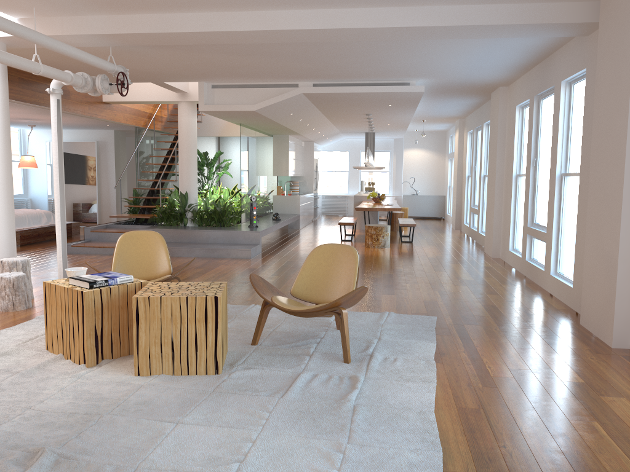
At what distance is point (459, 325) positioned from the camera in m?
4.76

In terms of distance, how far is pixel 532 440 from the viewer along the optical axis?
267cm

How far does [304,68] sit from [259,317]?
14.0 ft

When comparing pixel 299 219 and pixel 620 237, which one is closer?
pixel 620 237

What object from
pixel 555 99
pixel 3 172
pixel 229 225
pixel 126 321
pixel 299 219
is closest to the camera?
pixel 126 321

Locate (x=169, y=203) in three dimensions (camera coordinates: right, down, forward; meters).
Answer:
(-2.64, -0.60, 9.92)

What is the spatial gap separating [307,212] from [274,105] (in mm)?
6297

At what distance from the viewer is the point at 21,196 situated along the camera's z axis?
1341 centimetres

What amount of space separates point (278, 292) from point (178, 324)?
0.99 metres

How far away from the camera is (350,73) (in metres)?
7.56

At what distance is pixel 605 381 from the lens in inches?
136

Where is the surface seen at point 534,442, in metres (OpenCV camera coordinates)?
(1.07, 1.01, 2.66)

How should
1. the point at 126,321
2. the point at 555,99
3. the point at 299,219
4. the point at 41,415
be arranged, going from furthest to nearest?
the point at 299,219, the point at 555,99, the point at 126,321, the point at 41,415

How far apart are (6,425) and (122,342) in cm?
108

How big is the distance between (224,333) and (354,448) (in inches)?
58.5

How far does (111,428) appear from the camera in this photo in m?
2.75

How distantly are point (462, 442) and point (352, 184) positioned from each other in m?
15.7

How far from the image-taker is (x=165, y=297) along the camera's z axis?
3.42 m

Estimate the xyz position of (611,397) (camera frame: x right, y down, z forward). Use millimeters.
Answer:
(1747, 954, 3210)

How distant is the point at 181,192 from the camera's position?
32.1ft

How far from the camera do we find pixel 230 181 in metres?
14.1

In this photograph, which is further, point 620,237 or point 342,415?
point 620,237

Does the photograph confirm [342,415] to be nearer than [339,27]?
Yes
